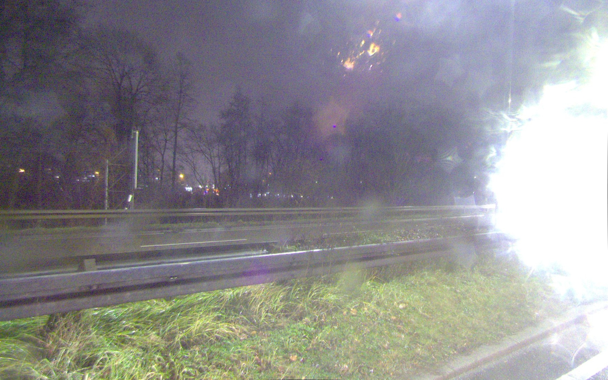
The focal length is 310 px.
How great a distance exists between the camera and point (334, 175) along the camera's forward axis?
21.9 m

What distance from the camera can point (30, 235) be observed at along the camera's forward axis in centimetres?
1004

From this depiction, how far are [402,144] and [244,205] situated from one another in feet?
45.3

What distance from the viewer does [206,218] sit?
54.4 ft

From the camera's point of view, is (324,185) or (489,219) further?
(324,185)

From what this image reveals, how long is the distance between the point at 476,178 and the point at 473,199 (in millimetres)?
8280

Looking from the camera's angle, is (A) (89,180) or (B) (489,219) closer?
(B) (489,219)

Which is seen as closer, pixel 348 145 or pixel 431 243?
pixel 431 243

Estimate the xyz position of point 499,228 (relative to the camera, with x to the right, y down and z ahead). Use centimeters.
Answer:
(387, 69, 625)

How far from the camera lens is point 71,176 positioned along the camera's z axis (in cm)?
1398

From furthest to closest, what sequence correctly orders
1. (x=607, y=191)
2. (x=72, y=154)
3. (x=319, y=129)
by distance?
(x=607, y=191) → (x=319, y=129) → (x=72, y=154)

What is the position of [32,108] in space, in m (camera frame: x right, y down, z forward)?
(-14.70, -4.30, 16.72)

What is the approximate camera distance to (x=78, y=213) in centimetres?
1112

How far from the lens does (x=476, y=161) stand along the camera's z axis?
37214 mm

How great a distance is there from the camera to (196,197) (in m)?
18.2

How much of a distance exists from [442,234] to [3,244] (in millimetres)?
10409

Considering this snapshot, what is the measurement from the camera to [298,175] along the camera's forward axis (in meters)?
21.3

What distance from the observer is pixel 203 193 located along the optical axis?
54.9ft

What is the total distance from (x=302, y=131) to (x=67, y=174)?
34.6 metres

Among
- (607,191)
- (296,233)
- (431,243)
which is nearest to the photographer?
(296,233)

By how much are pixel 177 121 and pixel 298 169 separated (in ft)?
89.3

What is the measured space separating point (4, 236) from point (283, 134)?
3077 centimetres

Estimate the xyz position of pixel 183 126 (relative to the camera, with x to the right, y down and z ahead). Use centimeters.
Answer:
(-1671, -860, 4243)
